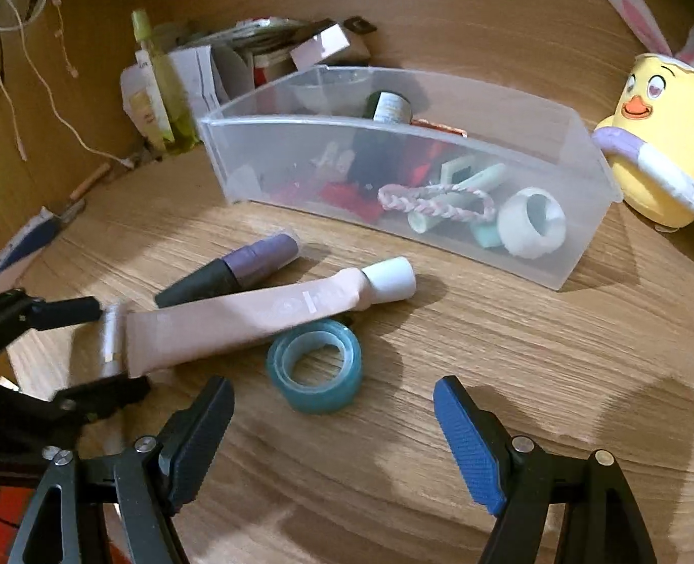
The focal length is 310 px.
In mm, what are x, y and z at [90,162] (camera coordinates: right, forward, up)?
(-389, 335, 194)

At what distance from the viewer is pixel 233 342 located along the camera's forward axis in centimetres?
12.3

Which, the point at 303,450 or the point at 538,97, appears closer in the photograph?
the point at 303,450

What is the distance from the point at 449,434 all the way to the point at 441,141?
0.121 meters

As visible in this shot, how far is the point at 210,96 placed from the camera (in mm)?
282

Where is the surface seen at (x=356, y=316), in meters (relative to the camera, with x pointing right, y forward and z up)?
(0.005, 0.157, -0.017)

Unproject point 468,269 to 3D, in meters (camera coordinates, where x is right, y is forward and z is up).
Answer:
(0.071, 0.172, 0.008)

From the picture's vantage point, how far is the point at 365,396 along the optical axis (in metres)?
0.129

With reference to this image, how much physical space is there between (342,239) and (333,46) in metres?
0.251

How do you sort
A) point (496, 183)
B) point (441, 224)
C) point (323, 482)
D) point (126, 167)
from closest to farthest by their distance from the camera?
point (323, 482) < point (496, 183) < point (441, 224) < point (126, 167)

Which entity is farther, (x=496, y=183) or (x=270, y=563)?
(x=496, y=183)

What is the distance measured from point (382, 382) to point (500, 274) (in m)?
0.096

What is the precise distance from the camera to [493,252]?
164mm

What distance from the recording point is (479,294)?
16.0cm

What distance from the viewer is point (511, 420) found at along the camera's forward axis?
11.3 centimetres

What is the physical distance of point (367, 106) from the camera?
0.701ft

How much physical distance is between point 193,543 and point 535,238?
0.708 ft

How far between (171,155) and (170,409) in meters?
0.358

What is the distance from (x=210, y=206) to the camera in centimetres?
24.5

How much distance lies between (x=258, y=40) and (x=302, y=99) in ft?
0.353

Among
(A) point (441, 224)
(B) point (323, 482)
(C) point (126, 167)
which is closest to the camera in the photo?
(B) point (323, 482)

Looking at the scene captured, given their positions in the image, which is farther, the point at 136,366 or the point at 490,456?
the point at 136,366

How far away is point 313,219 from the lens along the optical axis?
21.4 centimetres
